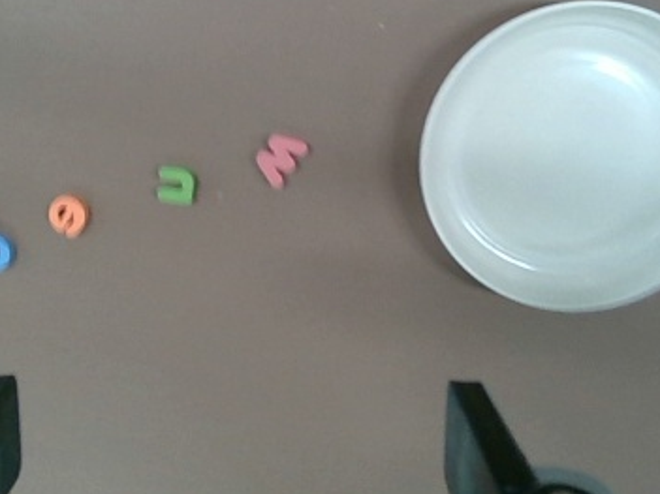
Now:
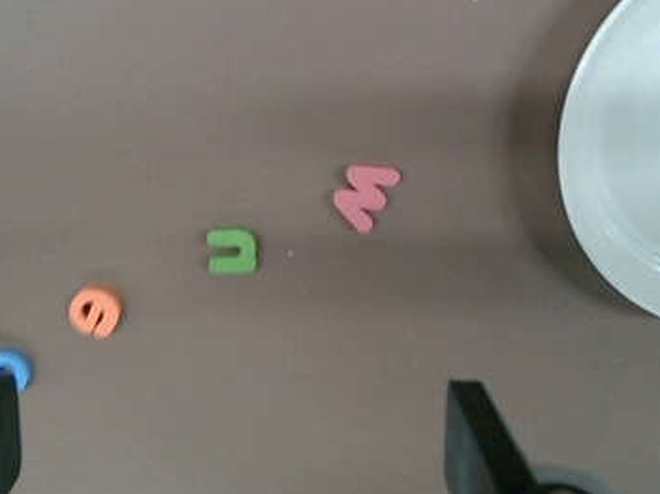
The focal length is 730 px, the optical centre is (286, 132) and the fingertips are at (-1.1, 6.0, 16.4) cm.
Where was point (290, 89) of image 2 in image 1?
[235, 70]
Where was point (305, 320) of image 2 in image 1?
[224, 248]
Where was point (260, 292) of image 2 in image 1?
[193, 220]
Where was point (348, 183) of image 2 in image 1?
[269, 147]
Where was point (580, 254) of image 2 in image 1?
[434, 235]
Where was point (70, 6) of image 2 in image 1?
out of view
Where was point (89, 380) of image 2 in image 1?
[57, 269]
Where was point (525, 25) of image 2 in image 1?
[414, 50]
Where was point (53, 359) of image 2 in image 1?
[31, 248]
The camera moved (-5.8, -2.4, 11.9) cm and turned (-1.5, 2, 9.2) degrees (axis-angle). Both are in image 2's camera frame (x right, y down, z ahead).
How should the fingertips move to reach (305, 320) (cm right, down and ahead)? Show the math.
In image 1: (224, 248)
Lens distortion: small
Corrected for the turn = (224, 248) rotated by (1.5, -2, -9.2) degrees = (216, 239)
Disparity in x = 216 − 305 = -89 px
Pixels from centre = 216 − 286 = -70 px
Depth = (focal length × move right − pixels from centre × move ahead) / disparity = (730 × (-5.8) − (-70) × 11.9) / (-89) = (-4234 − (-833)) / (-89) = -3401 / (-89) = 38.2 cm
Right of the camera = (x − centre x) × depth / focal length = (305 − 286) × 38.2 / 730 = 1.0 cm
Down from the camera = (y − centre y) × depth / focal length = (320 − 132) × 38.2 / 730 = 9.8 cm
From the fingertips = (right, down, depth) − fingertips = (1.0, 9.8, 38.2) − (-1.1, 6.0, 16.4) = (2.1, 3.8, 21.8) cm
Between the fingers? no
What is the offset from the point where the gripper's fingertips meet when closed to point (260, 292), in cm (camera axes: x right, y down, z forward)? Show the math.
In image 1: (193, 220)
Lens distortion: small
Corrected for the turn = (193, 220) rotated by (1.5, -2, -9.2) degrees = (181, 217)
Disparity in x = 181 − 260 = -79 px
Pixels from centre = 181 − 286 = -105 px
Depth = (focal length × move right − pixels from centre × move ahead) / disparity = (730 × (-5.8) − (-105) × 11.9) / (-79) = (-4234 − (-1249.5)) / (-79) = -2984.5 / (-79) = 37.8 cm
Right of the camera = (x − centre x) × depth / focal length = (260 − 286) × 37.8 / 730 = -1.3 cm
Down from the camera = (y − centre y) × depth / focal length = (292 − 132) × 37.8 / 730 = 8.3 cm
From the fingertips = (right, down, depth) − fingertips = (-1.3, 8.3, 37.8) − (-1.1, 6.0, 16.4) = (-0.2, 2.3, 21.4) cm
Between the fingers? no
